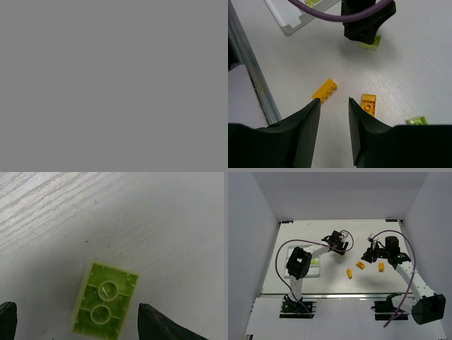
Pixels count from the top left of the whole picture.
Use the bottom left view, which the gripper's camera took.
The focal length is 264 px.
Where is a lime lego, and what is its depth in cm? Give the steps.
Location: (104, 303)
Endpoints: (94, 336), (114, 267)
Size in pixels = √((114 − 94)² + (336 − 267)²) = 72 px
True size ≈ 4.6 cm
Depth = focal length × true size ÷ size in pixels = 264 × 4.6 ÷ 72 = 16.9 cm
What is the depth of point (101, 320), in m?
0.17
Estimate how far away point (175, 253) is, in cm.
18.4
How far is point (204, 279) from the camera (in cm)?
18.9
